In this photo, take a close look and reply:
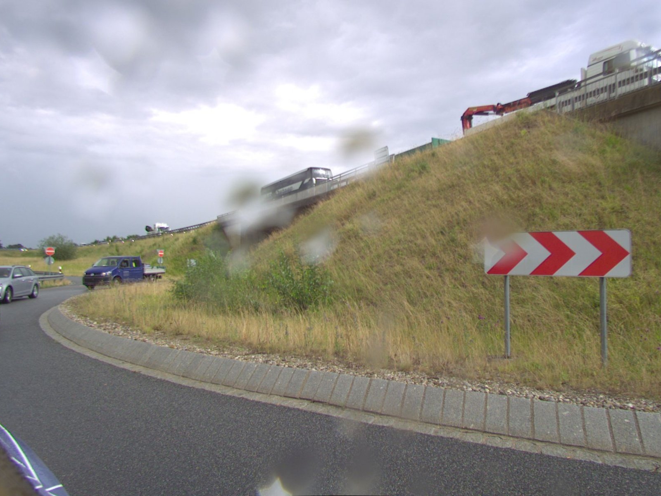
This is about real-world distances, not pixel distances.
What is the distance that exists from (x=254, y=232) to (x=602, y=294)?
4739 centimetres

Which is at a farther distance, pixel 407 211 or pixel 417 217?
pixel 407 211

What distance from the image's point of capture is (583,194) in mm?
9492

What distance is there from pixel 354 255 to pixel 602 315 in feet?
22.2

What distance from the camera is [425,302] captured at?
7894 mm

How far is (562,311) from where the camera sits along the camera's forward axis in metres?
6.63

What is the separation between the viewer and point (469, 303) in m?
7.56

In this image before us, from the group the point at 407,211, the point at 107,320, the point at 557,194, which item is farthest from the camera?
the point at 407,211

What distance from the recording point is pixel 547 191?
32.0 feet

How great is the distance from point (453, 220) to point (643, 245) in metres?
6.44

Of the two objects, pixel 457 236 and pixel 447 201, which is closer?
pixel 457 236

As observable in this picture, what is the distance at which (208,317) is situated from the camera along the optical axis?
9.89 metres

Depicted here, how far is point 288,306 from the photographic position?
10209 mm

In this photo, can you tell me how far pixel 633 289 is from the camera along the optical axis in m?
6.58

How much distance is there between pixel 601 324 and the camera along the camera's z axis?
6.17 m

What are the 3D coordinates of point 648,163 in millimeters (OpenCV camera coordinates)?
(8069, -2091, 10109)

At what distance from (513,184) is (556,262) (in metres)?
6.74

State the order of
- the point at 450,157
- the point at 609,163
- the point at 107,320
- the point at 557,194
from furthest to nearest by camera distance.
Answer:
the point at 450,157 → the point at 609,163 → the point at 557,194 → the point at 107,320

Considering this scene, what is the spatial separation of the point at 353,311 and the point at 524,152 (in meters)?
7.78

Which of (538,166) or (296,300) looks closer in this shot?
(296,300)

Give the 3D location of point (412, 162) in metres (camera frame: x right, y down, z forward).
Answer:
(3.95, -3.98, 19.50)

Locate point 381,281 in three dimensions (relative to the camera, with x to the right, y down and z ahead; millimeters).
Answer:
(1193, 750, 9501)

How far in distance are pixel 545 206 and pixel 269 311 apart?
696 centimetres
